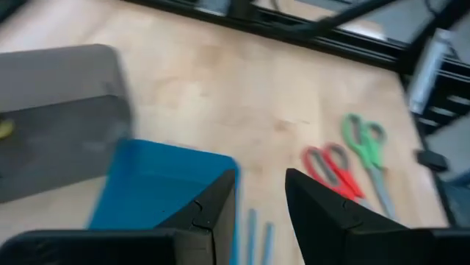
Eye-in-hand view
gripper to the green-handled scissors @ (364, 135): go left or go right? right
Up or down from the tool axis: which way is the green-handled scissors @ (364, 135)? down
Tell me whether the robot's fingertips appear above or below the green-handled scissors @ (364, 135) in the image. below
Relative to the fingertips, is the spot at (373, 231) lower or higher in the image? lower
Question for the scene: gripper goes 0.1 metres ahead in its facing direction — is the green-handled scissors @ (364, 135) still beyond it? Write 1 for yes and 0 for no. 1
